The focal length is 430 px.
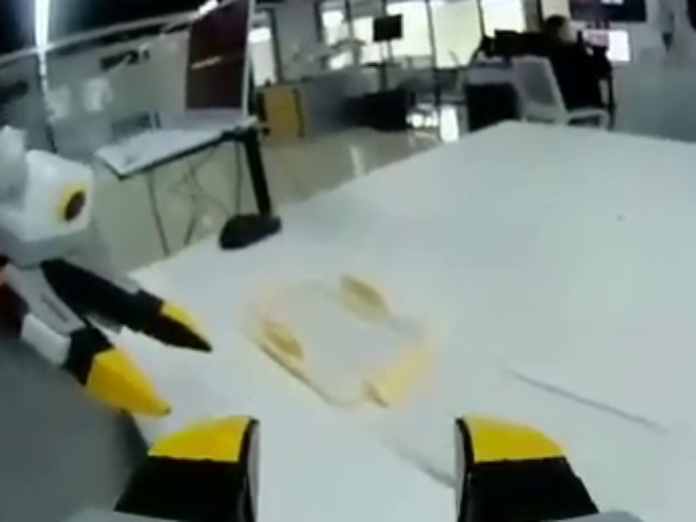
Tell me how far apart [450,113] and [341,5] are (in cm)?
220.6

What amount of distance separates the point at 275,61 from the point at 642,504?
5926 millimetres

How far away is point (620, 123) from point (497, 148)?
7.312 ft

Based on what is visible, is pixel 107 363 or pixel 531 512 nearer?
pixel 531 512

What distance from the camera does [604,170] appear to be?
71.2 cm

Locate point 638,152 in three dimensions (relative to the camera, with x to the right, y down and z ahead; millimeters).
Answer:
(670, -234, 797)

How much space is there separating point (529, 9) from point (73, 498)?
5.97 metres

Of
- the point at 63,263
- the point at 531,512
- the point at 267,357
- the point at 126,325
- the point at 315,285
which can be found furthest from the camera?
the point at 315,285

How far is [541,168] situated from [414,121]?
14.793 ft

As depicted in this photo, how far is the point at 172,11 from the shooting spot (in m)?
4.69

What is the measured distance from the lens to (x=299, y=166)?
409.5cm

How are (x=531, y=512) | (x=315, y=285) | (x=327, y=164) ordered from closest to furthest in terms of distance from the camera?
(x=531, y=512)
(x=315, y=285)
(x=327, y=164)

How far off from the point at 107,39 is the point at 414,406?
5.99m

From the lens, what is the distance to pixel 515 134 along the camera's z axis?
1056 mm

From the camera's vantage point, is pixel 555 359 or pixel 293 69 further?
pixel 293 69

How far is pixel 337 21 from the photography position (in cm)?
522.8

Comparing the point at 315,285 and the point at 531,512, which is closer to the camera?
the point at 531,512

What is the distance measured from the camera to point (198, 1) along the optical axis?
478.6 centimetres

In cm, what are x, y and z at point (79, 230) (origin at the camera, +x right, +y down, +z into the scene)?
(-18.6, -1.7, 25.5)

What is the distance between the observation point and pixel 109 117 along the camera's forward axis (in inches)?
183.75

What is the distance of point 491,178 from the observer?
0.75 m

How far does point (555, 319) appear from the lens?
1.203 feet

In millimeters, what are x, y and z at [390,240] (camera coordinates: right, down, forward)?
(56, -27, 569)
